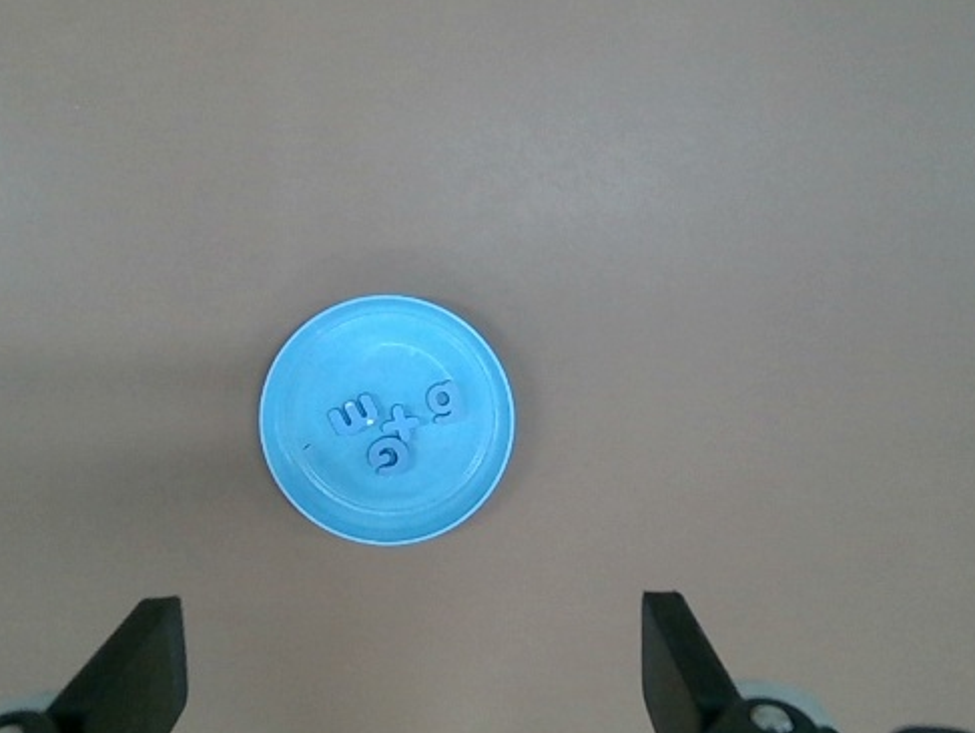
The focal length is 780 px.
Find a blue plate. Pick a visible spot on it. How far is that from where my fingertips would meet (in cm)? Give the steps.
Where the fingertips would meet: at (412, 607), depth: about 16.4 cm
Blue plate: at (386, 410), depth: about 62.4 cm
Ahead = object depth - fingertip depth = 62.4 - 16.4 = 46.0 cm
Right of the fingertips: about -5.1 cm
Down from the fingertips: about 0.9 cm
Straight-line distance = sqrt(ahead^2 + right^2 + down^2) = sqrt(46.0^2 + (-5.1)^2 + 0.9^2) = 46.3 cm
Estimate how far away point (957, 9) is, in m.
0.607
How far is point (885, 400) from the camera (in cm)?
63.6
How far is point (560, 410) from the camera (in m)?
0.631
